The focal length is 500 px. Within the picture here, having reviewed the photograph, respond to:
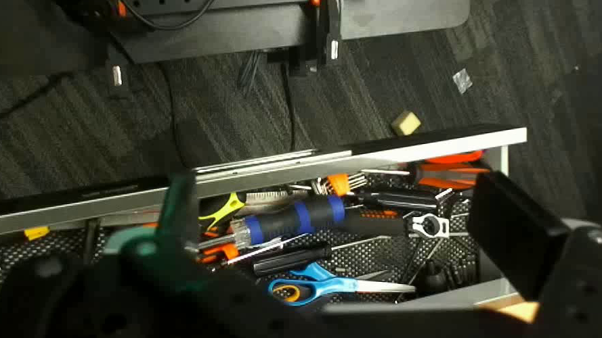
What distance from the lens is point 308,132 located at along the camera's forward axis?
56.24 inches

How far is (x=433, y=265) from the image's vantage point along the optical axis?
72.9cm

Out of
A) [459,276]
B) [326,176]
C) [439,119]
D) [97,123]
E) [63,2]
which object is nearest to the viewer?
[63,2]

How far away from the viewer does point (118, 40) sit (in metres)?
0.515

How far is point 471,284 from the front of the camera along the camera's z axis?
75.4cm

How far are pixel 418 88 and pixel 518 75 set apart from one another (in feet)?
1.170

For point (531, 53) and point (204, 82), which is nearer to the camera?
point (204, 82)

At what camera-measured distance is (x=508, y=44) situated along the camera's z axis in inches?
63.22

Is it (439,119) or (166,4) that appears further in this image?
(439,119)

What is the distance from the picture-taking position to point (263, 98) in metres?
1.374

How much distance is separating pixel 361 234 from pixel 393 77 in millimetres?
925

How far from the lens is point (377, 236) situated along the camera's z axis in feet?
2.254

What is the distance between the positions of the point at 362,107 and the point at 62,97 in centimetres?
81.9

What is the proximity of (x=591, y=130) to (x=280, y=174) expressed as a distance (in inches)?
61.82

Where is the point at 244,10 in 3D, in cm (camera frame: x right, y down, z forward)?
(-6.4, -17.8, 55.7)

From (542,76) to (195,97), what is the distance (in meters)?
1.115

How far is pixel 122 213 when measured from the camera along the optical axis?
529 millimetres

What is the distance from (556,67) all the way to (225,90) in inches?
42.86

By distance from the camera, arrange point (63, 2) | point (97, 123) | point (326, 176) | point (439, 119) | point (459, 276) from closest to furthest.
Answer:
1. point (63, 2)
2. point (326, 176)
3. point (459, 276)
4. point (97, 123)
5. point (439, 119)

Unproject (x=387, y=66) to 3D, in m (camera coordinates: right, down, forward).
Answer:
(0.250, -0.300, 1.483)

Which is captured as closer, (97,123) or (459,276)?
(459,276)

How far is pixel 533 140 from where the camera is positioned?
5.558 ft

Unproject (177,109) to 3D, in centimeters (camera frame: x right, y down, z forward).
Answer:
(-32.8, -15.9, 130.1)
